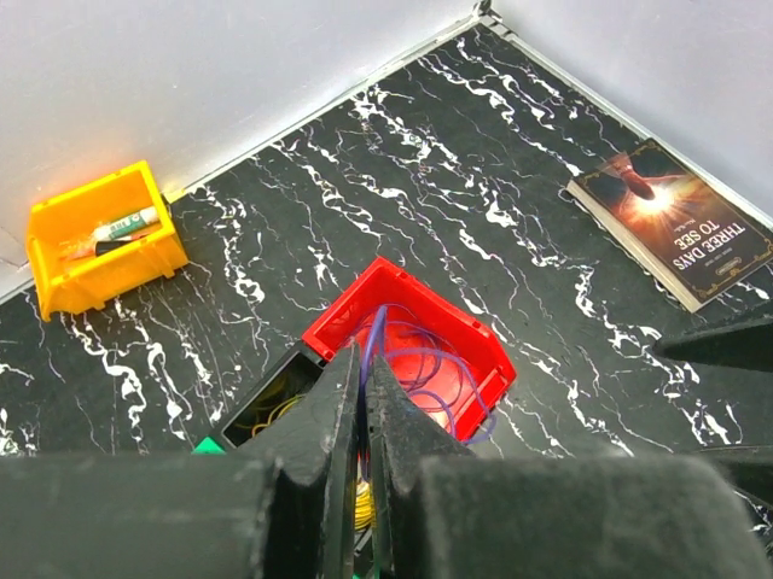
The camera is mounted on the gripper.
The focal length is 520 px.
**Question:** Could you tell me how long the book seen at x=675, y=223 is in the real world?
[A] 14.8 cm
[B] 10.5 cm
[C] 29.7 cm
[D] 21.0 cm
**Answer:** [D] 21.0 cm

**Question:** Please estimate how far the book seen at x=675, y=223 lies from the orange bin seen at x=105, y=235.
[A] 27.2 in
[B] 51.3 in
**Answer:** [A] 27.2 in

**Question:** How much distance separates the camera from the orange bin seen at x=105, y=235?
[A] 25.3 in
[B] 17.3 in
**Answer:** [A] 25.3 in

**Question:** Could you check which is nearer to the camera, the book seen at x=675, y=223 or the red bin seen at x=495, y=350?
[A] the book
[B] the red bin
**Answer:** [B] the red bin

